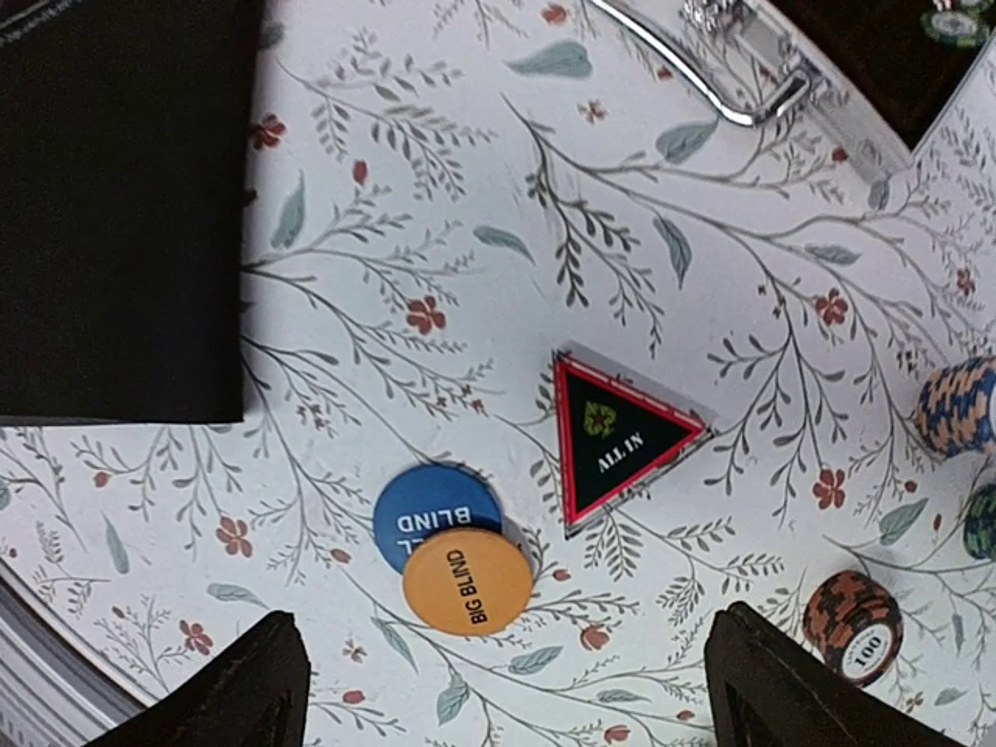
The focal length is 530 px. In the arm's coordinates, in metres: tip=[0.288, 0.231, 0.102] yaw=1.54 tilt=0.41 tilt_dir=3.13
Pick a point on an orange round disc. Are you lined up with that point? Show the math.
Orange round disc: pixel (469, 579)
Where the gripper would land: (508, 502)
Error right in the picture ≈ -0.015 m
Error up in the picture ≈ -0.027 m
Picture right, in the arm's axes = (cos(yaw), sin(yaw)) = (cos(1.54), sin(1.54)) = (0.031, 1.000)
Picture up, in the arm's axes = (-sin(yaw), cos(yaw)) = (-1.000, 0.031)
Move = error right × picture right + error up × picture up = -0.015 × (0.031, 1.000) + (-0.027) × (-1.000, 0.031) = (0.027, -0.016) m
Target = tip + move = (0.288, 0.231) + (0.027, -0.016) = (0.315, 0.215) m
Length of the move = √(0.027² + (-0.016)²) = 0.031 m
Lined up (within 0.02 m)? 0.031 ≥ 0.02, so no
